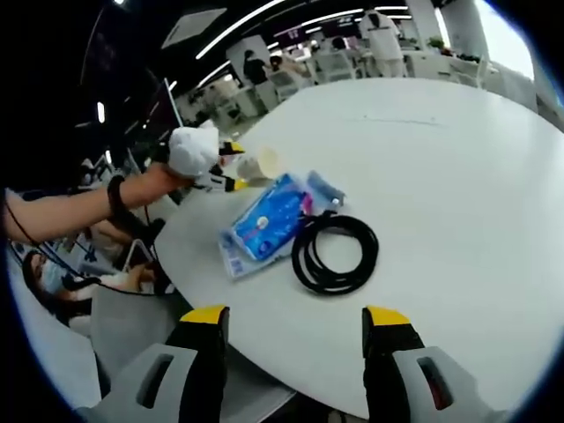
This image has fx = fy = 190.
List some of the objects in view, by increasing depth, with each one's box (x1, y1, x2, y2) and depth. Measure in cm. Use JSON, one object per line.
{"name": "black coiled cable", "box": [292, 212, 379, 295], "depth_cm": 22.9}
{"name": "blue plastic packet", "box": [231, 174, 313, 261], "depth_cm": 29.0}
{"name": "white paper cup", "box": [237, 147, 281, 181], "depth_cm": 38.9}
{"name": "white office chair", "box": [315, 51, 357, 83], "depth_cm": 195.5}
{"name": "white office chair", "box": [268, 70, 301, 102], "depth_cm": 225.9}

